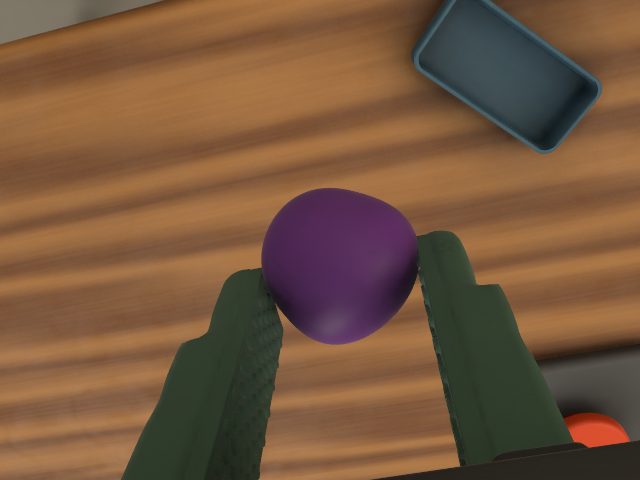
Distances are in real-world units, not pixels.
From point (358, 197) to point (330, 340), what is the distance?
33 mm

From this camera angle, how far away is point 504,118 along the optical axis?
435 mm

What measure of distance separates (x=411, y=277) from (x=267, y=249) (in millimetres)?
34

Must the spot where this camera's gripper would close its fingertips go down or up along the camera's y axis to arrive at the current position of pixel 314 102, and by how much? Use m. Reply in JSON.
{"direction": "up", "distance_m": 0.113}

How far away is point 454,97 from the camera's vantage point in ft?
1.427

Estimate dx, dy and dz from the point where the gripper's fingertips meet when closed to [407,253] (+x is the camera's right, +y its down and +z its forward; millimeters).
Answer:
(13, -8, -20)

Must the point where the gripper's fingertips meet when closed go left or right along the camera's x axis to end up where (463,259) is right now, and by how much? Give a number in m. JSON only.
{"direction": "right", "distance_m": 0.024}

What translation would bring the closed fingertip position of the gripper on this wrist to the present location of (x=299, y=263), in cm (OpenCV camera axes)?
(-1.1, -0.6, -1.9)

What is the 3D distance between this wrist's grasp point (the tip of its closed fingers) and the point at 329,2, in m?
0.314

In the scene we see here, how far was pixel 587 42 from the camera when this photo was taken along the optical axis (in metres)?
0.415

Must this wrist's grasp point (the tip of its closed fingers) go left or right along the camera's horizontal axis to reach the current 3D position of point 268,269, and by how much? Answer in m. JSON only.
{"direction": "left", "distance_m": 0.019}

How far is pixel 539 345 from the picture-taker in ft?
1.698

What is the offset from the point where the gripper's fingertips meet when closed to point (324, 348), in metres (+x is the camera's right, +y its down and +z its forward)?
(-0.003, 0.085, 0.378)

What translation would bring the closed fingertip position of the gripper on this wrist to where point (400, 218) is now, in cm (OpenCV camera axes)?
(1.2, -1.6, -1.5)

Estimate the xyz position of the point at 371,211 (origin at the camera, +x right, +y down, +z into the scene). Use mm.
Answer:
(11, -6, 133)

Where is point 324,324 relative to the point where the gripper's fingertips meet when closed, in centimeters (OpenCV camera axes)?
(-0.6, 0.7, -1.9)

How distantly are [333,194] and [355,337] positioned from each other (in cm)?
3.3

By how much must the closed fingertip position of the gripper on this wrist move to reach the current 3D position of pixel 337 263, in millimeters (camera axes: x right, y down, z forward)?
(-3, -6, -24)

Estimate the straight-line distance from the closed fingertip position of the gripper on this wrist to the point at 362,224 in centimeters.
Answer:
2.7

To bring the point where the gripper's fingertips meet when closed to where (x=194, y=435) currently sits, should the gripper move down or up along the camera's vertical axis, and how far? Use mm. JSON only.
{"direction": "down", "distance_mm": 20}
